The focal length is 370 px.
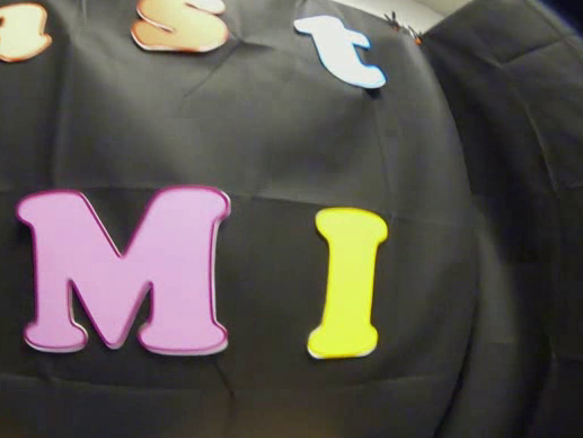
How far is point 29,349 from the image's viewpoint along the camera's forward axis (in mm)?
439

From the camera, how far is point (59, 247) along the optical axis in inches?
18.75

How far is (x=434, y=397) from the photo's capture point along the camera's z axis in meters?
0.756

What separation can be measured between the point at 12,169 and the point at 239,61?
18.70 inches

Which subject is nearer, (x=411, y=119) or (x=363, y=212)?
(x=363, y=212)

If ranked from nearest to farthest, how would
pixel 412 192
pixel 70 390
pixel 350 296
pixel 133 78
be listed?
1. pixel 70 390
2. pixel 133 78
3. pixel 350 296
4. pixel 412 192

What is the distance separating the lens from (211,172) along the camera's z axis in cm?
59.1

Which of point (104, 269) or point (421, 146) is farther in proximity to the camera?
point (421, 146)

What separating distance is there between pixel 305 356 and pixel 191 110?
53.3cm

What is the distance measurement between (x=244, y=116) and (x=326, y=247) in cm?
29.7

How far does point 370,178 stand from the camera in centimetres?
72.0

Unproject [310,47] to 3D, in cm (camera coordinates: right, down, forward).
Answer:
(8.3, -42.9, 73.2)

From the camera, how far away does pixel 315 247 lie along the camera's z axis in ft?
2.121

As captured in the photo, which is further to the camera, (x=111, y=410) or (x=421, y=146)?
(x=421, y=146)

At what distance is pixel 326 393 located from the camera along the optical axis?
642 millimetres

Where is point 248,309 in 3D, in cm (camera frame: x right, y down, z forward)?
(-6.9, 17.1, 58.5)

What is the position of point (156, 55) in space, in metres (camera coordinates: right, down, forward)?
(-0.211, -0.361, 0.593)

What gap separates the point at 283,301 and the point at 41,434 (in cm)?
53.8

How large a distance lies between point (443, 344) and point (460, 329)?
0.226 ft

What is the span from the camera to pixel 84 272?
487mm

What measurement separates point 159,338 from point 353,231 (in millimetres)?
412

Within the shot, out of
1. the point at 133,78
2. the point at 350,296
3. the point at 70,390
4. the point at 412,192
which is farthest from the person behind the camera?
the point at 412,192

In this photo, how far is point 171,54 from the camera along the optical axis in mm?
605
